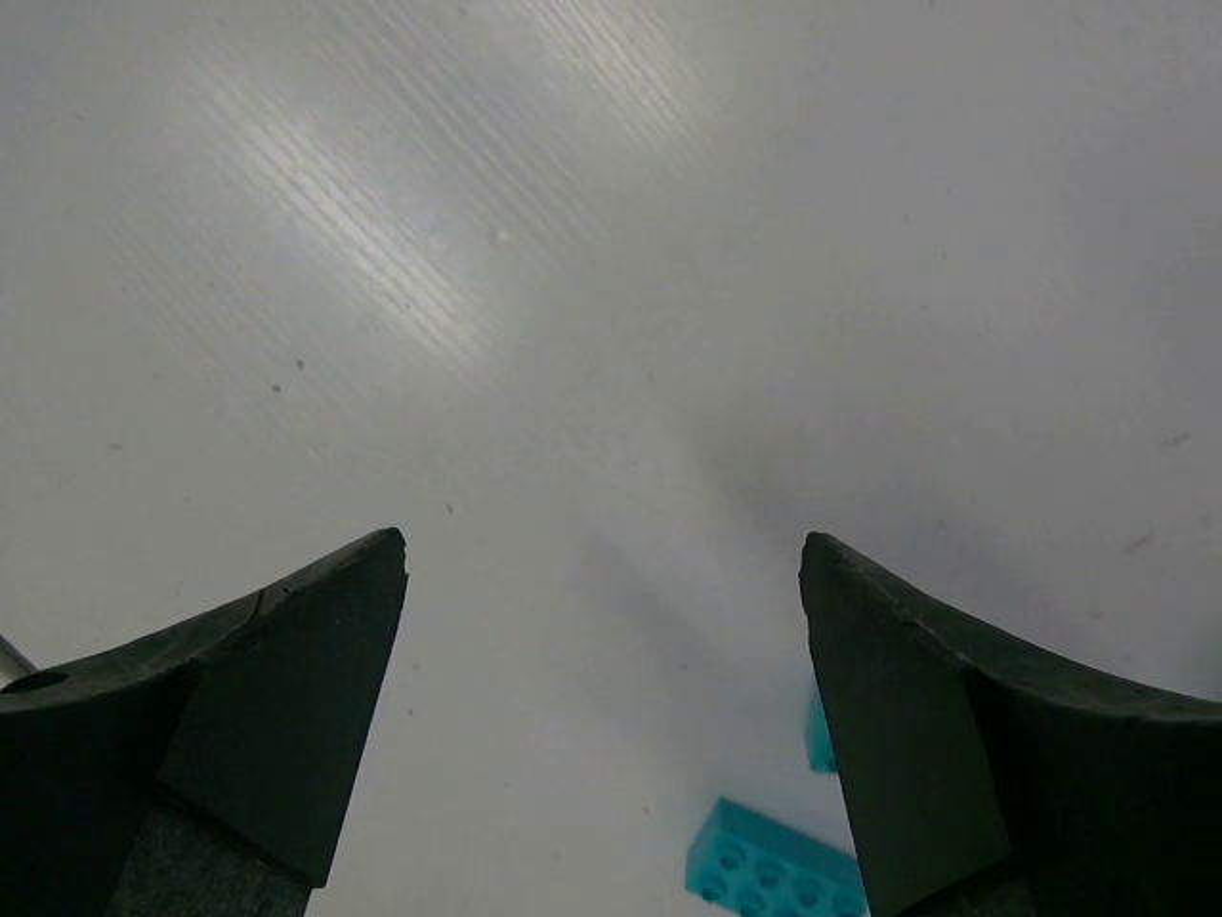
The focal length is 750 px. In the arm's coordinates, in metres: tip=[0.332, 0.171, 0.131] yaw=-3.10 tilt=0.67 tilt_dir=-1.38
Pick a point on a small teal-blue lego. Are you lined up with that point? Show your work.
Small teal-blue lego: at (753, 868)
Going straight down, the gripper lands at: (655, 437)
Gap right in the picture ~ 0.038 m
Gap up in the picture ~ -0.161 m
Picture right, in the arm's axes = (cos(yaw), sin(yaw)) = (cos(-3.10), sin(-3.10)) = (-0.999, -0.042)
Picture up, in the arm's axes = (-sin(yaw), cos(yaw)) = (0.042, -0.999)
Move = gap right * picture right + gap up * picture up = 0.038 * (-0.999, -0.042) + (-0.161) * (0.042, -0.999) = (-0.045, 0.159) m
Target = tip + move = (0.332, 0.171) + (-0.045, 0.159) = (0.287, 0.330) m
Distance to move = sqrt((-0.045)**2 + 0.159**2) = 0.165 m
Lined up (within 0.02 m)? 0.165 >= 0.02, so no
